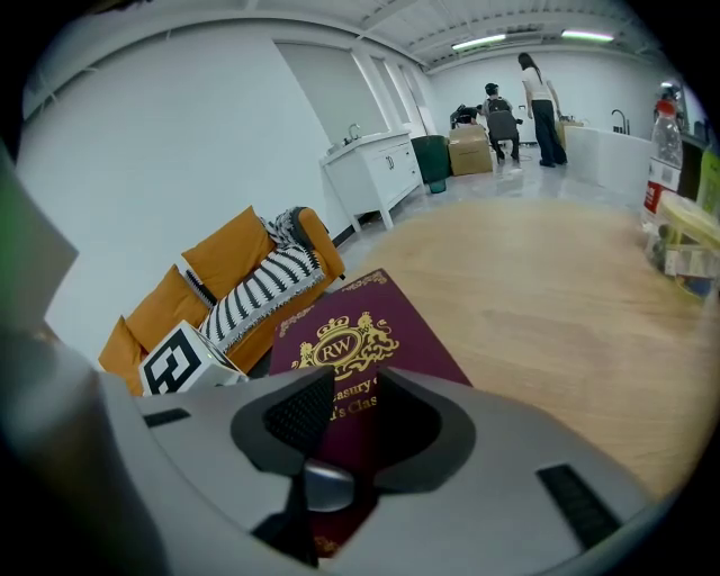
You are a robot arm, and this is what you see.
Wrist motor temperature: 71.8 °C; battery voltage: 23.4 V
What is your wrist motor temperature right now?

My wrist motor temperature is 71.8 °C.

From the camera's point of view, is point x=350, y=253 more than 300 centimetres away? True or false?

false

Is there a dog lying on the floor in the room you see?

No, there is no dog in view.

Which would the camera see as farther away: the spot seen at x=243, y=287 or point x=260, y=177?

point x=260, y=177

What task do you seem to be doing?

Picking up a book from a table.

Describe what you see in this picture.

A gripper is over a dark maroon book with gold decoration on a light wooden table, with an orange couch, a white cabinet and people in the background of a white-walled room.

